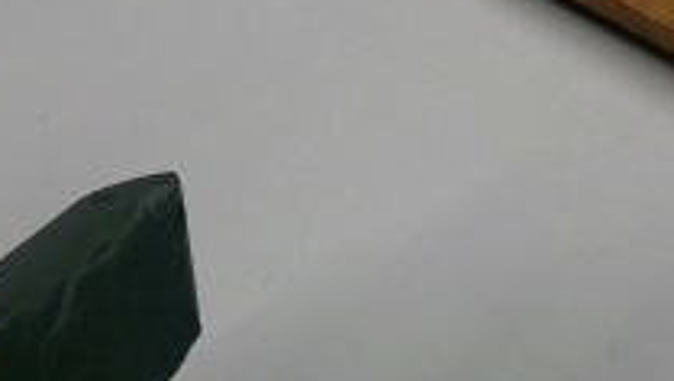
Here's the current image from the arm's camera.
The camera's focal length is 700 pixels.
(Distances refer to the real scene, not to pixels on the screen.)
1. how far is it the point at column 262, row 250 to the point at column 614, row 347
That's roughly 8.5 cm.
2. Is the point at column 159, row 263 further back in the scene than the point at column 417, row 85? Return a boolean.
False
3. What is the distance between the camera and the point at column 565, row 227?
Approximately 15.8 cm.
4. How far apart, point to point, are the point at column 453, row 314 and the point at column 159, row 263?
Close to 7.7 cm.
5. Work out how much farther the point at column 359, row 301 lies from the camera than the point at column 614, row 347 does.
Depth difference is 2.1 cm.
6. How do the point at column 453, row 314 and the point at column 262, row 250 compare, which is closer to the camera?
The point at column 453, row 314, I think.
